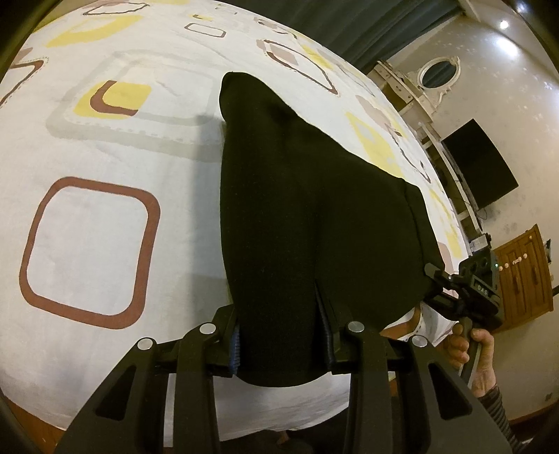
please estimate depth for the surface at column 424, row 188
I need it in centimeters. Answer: That's 54.9 cm.
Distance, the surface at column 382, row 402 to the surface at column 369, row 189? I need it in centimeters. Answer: About 20.0 cm apart.
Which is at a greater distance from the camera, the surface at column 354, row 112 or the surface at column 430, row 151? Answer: The surface at column 430, row 151 is the more distant one.
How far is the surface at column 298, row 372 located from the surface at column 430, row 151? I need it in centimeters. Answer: It comes to 233.5 cm.
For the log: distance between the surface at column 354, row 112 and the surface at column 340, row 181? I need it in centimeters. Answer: Straight line: 42.6 cm.
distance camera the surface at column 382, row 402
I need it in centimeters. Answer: Somewhere near 3.9 cm.
